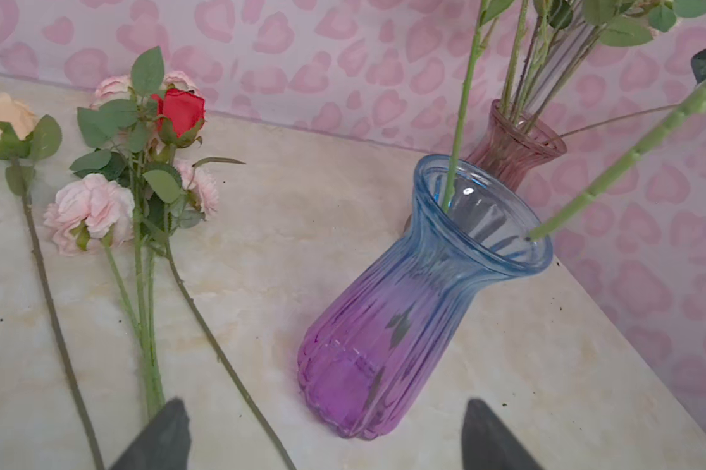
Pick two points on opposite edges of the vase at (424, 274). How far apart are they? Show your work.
Real size ≈ 23.0 cm
Edges: (305, 401), (507, 188)
Apparent size = sqrt((507 - 305)^2 + (401 - 188)^2) = 294 px
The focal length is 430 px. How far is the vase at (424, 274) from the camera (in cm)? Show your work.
Distance = focal length * real size / apparent size = 430 * 23.0 / 294 = 33.6 cm
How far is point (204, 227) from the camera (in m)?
0.47
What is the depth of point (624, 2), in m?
0.44
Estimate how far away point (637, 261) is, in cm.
71.5
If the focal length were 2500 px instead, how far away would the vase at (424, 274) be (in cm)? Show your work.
Distance = focal length * real size / apparent size = 2500 * 23.0 / 294 = 195.6 cm
